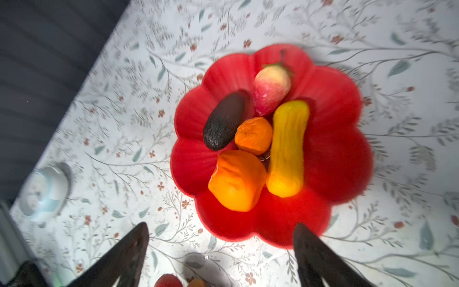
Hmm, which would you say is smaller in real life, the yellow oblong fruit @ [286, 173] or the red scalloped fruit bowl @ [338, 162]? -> the yellow oblong fruit
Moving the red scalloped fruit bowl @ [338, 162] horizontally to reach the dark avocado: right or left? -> left
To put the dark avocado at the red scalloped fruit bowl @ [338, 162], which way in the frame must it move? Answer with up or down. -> down
